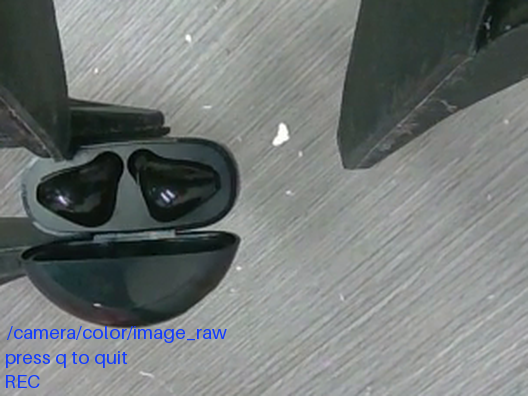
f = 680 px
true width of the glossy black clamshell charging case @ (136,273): 4.0cm
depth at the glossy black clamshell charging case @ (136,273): 13.6cm
